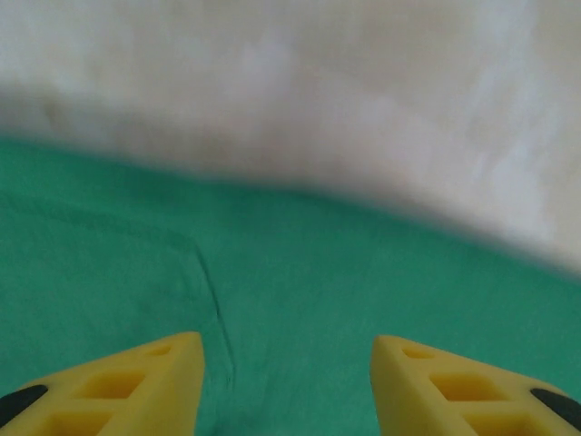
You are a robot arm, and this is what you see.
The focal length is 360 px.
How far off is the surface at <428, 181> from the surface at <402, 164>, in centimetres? 1.3 cm
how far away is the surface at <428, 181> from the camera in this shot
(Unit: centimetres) 15.1 cm
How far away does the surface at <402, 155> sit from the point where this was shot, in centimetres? 15.0 cm
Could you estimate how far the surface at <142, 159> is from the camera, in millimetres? 149 mm
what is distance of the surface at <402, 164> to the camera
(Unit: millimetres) 150 mm
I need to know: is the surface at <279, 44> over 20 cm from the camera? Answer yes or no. No
